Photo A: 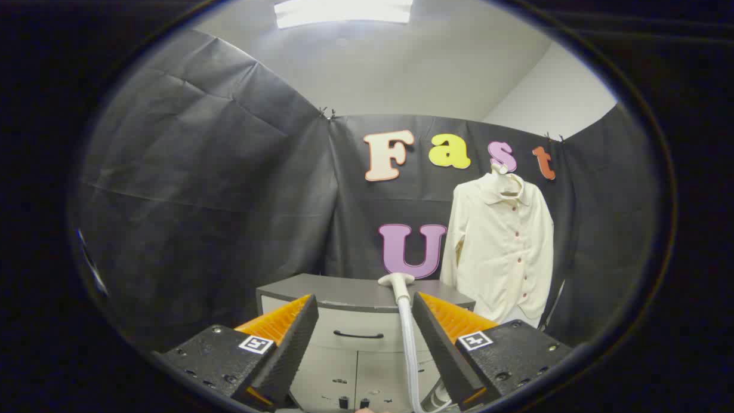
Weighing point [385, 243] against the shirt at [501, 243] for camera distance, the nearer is the shirt at [501, 243].
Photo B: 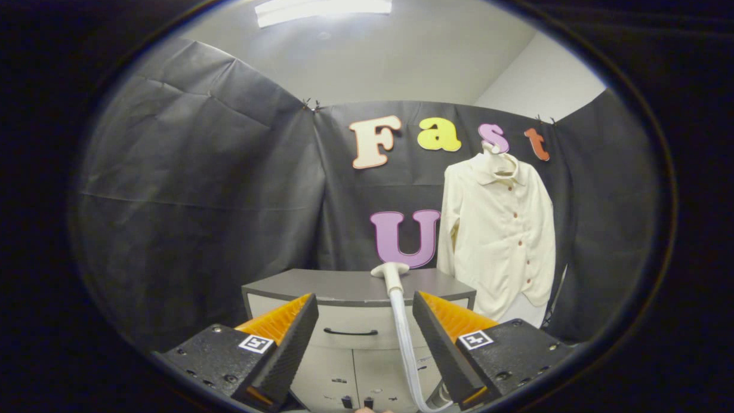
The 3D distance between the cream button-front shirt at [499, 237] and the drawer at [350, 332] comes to 19.2 inches.
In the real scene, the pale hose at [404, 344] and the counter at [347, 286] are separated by 9.3 inches, point to point.
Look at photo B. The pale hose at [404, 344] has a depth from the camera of 8.8 inches.
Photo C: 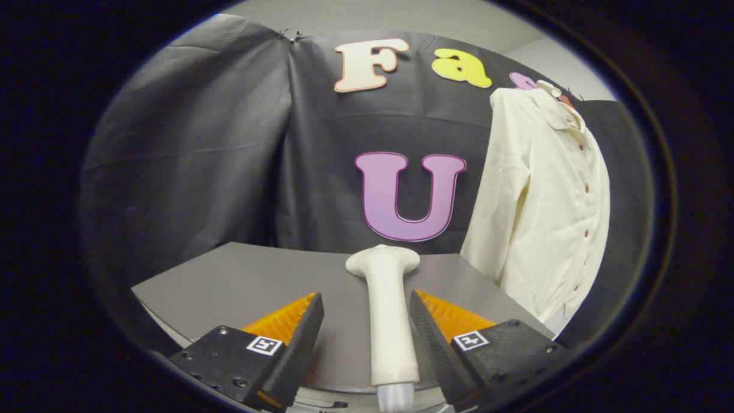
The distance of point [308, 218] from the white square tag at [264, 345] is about 21.0 inches.
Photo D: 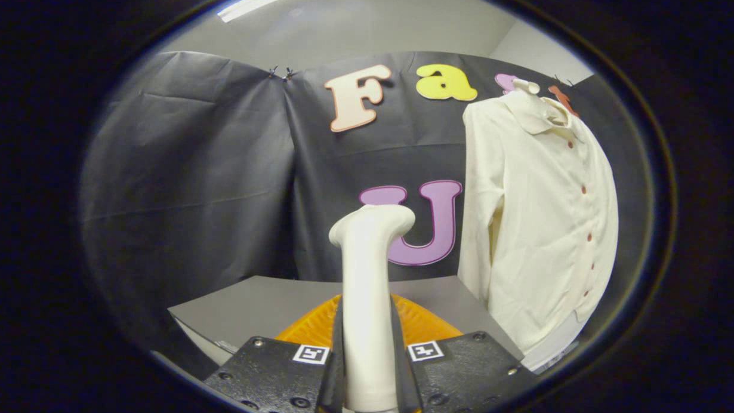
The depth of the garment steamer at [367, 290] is 4.4 inches.
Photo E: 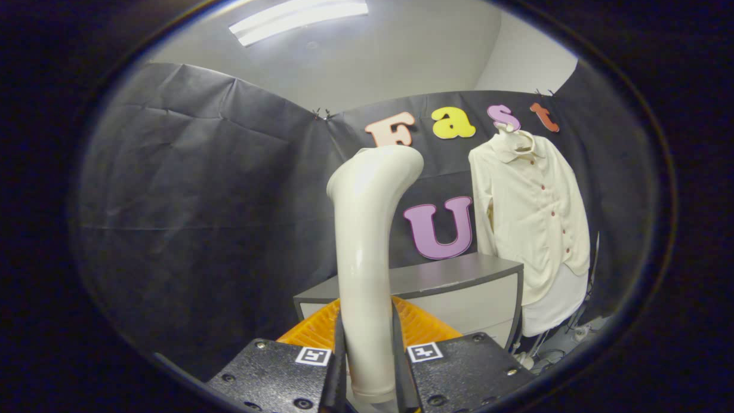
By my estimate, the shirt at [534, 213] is 16.4 inches from the camera.
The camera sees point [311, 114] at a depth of 37.8 inches.
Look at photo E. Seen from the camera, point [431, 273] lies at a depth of 17.3 inches.
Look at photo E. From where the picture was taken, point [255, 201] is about 22.2 inches away.
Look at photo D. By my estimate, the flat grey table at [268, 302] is 11.5 inches from the camera.
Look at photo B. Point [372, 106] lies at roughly 40.1 inches from the camera.
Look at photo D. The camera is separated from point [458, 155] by 21.1 inches.
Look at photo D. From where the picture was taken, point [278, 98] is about 25.2 inches away.
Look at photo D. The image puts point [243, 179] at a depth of 19.2 inches.
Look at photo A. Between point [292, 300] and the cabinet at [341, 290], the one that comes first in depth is point [292, 300].
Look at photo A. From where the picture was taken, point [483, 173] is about 35.9 inches away.
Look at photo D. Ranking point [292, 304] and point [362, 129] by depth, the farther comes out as point [362, 129].
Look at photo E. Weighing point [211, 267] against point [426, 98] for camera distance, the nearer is point [211, 267].
